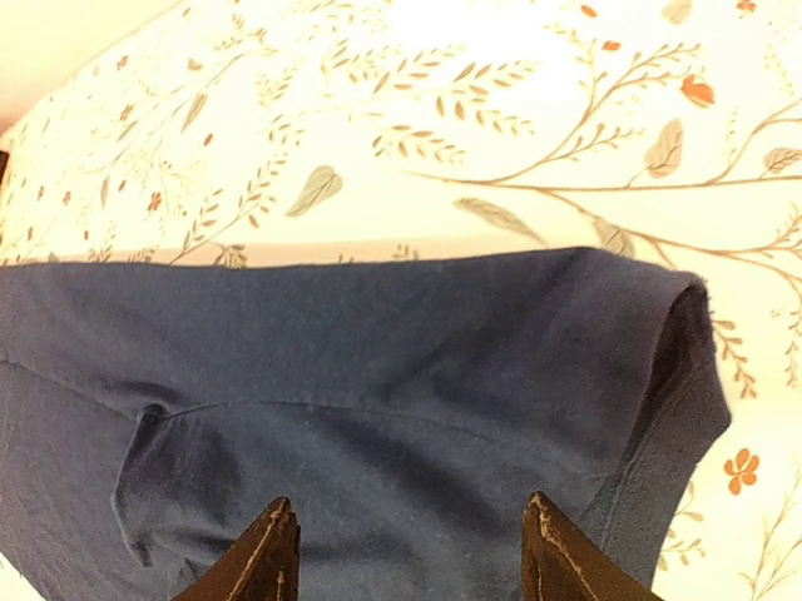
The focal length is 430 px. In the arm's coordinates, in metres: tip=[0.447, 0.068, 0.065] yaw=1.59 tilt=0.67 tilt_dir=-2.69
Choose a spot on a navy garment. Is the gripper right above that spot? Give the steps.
Navy garment: pixel (402, 397)
Spot straight below the gripper: (456, 465)
Offset right in the image ≈ -0.020 m
Offset up in the image ≈ 0.025 m
Image right, in the arm's axes = (cos(yaw), sin(yaw)) = (cos(1.59), sin(1.59)) = (-0.019, 1.000)
Image up, in the arm's axes = (-sin(yaw), cos(yaw)) = (-1.000, -0.019)
Move = offset right × image right + offset up × image up = -0.020 × (-0.019, 1.000) + 0.025 × (-1.000, -0.019) = (-0.025, -0.020) m
Target = tip + move = (0.447, 0.068) + (-0.025, -0.020) = (0.422, 0.048) m
Length of the move = √((-0.025)² + (-0.020)²) = 0.032 m
Lined up (within 0.02 m)? 0.032 ≥ 0.02, so no
